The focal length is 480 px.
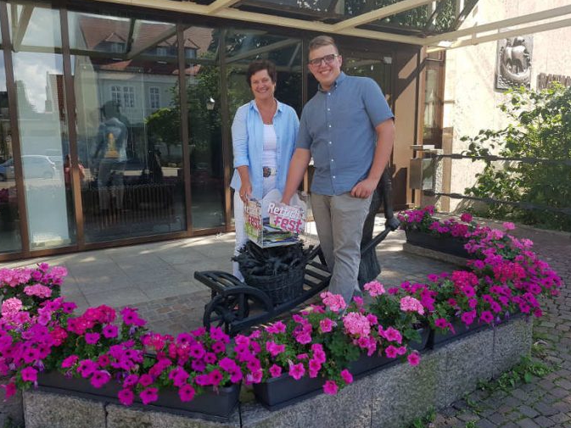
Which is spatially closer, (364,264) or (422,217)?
(364,264)

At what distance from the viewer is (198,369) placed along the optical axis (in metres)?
2.02

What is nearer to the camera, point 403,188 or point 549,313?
point 549,313

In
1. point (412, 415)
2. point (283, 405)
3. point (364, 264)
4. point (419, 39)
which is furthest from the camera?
point (419, 39)

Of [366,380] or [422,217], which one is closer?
[366,380]

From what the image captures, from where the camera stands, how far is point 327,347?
2.23 m

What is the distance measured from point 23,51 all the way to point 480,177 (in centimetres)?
704

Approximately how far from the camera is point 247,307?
304 cm

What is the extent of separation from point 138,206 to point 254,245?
10.6ft

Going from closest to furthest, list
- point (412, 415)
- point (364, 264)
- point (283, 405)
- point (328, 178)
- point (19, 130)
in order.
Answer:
point (283, 405) → point (412, 415) → point (328, 178) → point (364, 264) → point (19, 130)

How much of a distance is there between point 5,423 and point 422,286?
7.67 ft

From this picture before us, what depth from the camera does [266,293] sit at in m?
3.08

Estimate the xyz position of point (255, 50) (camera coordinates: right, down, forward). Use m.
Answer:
(-0.41, -2.23, 6.50)

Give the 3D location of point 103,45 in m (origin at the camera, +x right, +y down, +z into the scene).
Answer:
(-2.15, -1.99, 5.62)

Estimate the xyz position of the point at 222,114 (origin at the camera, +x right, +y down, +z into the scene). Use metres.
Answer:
(-0.84, -1.33, 6.37)

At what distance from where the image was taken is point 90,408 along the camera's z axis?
2.15m

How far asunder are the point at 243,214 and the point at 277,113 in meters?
0.77

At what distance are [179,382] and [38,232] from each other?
438 centimetres

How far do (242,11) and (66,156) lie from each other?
2772 millimetres

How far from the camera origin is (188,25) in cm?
599

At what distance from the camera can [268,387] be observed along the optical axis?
2065mm

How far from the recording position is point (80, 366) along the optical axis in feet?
6.79

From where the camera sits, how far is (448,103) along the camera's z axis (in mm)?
8547
